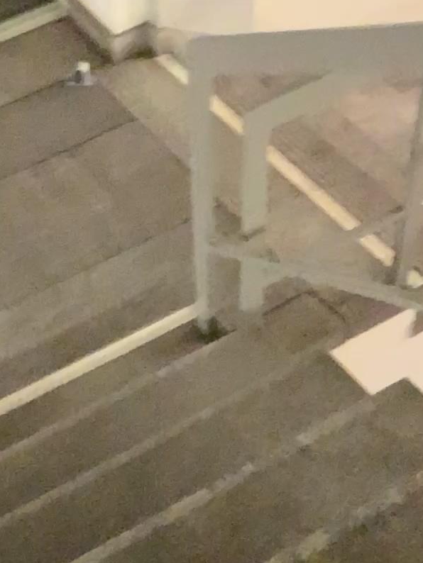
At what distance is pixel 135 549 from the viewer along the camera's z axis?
90.8 inches

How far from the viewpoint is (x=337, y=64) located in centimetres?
210

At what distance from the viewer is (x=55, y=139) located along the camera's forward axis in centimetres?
417

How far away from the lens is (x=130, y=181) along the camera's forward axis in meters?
3.99

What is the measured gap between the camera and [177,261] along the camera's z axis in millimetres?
3700

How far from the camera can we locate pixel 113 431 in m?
2.82

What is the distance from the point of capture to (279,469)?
2.44m

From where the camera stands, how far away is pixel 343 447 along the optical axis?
2.44 m

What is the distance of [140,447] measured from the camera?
8.86ft
